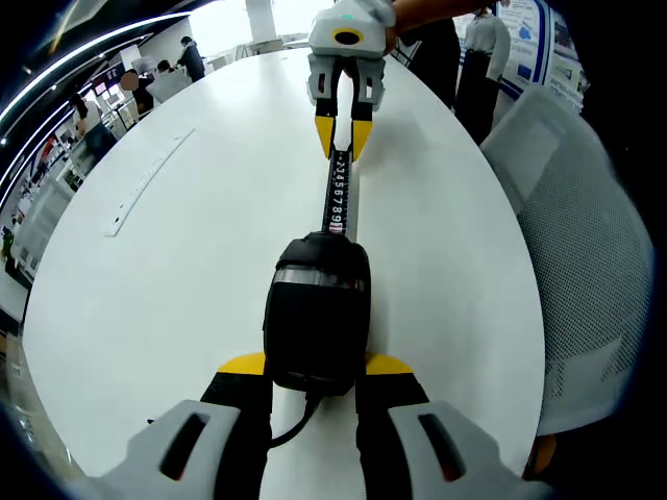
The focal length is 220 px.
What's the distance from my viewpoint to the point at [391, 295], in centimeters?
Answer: It's about 16.6 centimeters away.
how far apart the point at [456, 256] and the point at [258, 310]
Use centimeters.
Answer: About 18.1 centimeters apart.
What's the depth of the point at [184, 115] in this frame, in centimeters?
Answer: Its depth is about 45.7 centimeters.
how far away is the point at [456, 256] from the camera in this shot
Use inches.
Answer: Roughly 7.1 inches from the viewpoint.
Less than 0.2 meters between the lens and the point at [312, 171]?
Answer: No
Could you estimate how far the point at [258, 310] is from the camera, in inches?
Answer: Approximately 6.5 inches.
